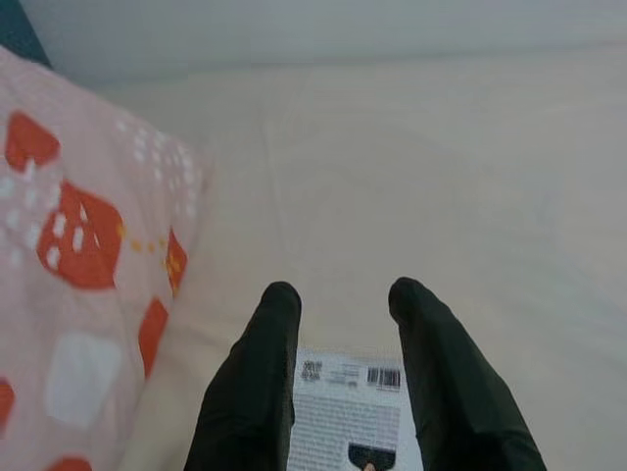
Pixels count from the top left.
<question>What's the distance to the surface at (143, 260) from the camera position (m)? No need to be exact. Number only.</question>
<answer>0.33</answer>
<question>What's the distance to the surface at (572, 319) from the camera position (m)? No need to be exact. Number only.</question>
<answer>0.33</answer>
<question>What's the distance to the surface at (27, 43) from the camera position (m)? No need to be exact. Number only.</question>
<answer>0.69</answer>
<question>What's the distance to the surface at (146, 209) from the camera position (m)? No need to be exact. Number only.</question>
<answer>0.36</answer>
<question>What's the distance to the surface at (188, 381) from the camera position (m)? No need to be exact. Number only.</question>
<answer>0.32</answer>
